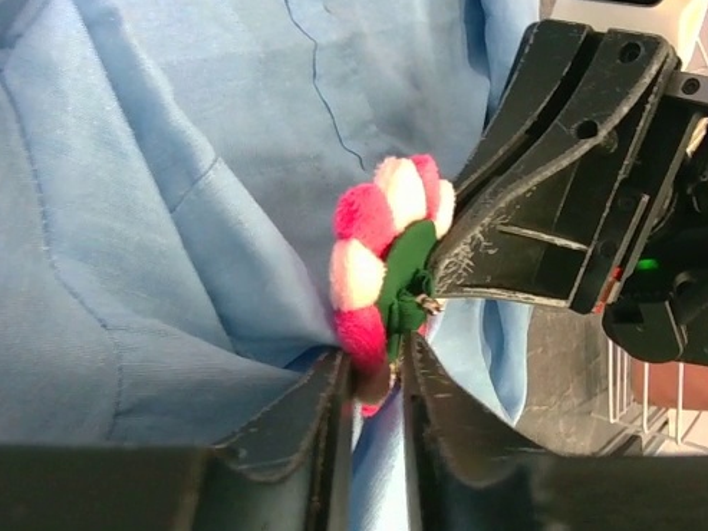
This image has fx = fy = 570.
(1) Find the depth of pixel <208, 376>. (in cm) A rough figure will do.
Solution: Roughly 14 centimetres.
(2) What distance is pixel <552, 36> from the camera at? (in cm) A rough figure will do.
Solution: 20 centimetres, roughly.
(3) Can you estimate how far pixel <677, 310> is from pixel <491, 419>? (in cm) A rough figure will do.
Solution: Best guess: 24 centimetres.
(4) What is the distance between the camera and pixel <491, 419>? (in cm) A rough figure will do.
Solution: About 9 centimetres from the camera.
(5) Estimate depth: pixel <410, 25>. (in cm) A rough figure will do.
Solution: Its depth is about 28 centimetres.
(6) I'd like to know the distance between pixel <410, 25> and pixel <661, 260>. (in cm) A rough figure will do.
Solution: The distance is about 18 centimetres.
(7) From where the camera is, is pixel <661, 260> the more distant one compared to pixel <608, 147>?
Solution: yep
